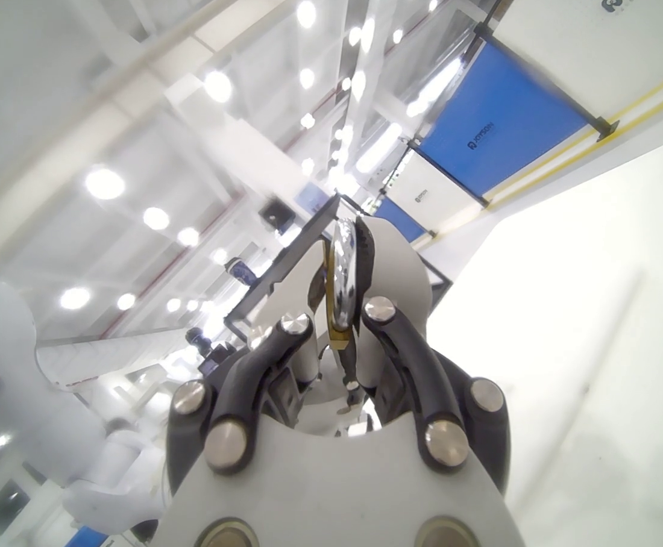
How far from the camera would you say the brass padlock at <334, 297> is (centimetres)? roughly 11.1 centimetres
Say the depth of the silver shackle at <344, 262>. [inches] roughly 4.4 inches
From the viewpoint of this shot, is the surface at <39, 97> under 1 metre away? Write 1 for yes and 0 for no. 0
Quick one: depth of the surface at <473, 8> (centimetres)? roughly 500.9 centimetres
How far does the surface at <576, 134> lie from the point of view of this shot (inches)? roughly 75.1 inches
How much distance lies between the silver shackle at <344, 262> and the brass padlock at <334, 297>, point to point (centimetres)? roughly 1.4 centimetres
